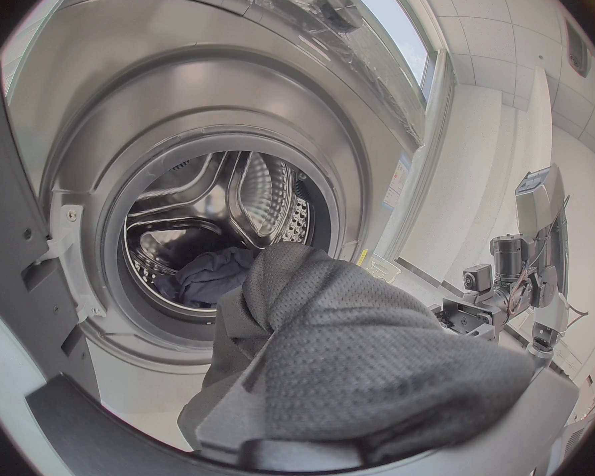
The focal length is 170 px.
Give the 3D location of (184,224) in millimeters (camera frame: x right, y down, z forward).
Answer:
(-288, -35, 394)

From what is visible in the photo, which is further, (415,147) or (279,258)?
(415,147)

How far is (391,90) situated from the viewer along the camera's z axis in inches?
7.01

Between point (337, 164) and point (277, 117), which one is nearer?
point (277, 117)

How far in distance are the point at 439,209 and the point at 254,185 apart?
90.43 inches

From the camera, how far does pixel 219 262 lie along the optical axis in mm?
371

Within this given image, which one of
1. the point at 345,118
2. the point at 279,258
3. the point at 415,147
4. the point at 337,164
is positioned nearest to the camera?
the point at 279,258

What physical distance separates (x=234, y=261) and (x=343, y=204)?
0.285m

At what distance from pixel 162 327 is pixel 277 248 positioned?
0.716 ft

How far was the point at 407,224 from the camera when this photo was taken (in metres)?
1.831

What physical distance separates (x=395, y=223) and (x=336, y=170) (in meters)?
1.747

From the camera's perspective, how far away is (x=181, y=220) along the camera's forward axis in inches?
15.18

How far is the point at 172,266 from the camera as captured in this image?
421 mm

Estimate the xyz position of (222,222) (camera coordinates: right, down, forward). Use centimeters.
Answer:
(-20.4, -4.2, 44.7)

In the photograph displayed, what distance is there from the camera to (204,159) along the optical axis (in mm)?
355

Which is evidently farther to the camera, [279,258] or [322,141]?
[322,141]

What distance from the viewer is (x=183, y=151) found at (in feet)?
0.377

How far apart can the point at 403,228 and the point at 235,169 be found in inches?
77.67

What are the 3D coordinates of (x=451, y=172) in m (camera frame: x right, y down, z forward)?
(1.904, -0.806, 1.618)

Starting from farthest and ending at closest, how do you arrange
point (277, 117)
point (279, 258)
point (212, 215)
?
point (212, 215) > point (277, 117) > point (279, 258)

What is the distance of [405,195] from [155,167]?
1903mm

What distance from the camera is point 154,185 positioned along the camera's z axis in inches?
12.62

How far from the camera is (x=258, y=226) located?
1.775 ft
